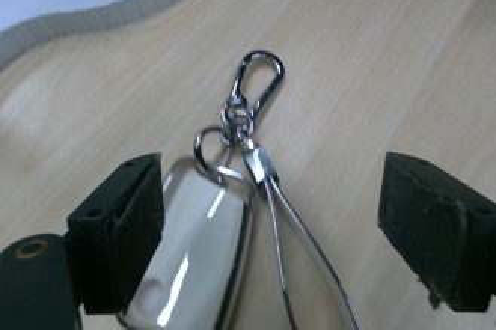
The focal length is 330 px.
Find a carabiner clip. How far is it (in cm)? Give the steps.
Pixel: (238, 116)
Endpoints: (232, 90), (263, 105)
Size in the image = √((263 - 232)² + (105 - 90)²) = 34 px
Actual size ≈ 1.6 cm
Distance from the camera = focal length · actual size / size in the image = 330 · 1.6 / 34 = 15.5 cm
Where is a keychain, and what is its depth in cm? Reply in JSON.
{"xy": [184, 299], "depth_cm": 11.5}
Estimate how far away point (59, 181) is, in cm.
14.9
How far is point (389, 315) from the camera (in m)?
0.117
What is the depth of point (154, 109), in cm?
16.0
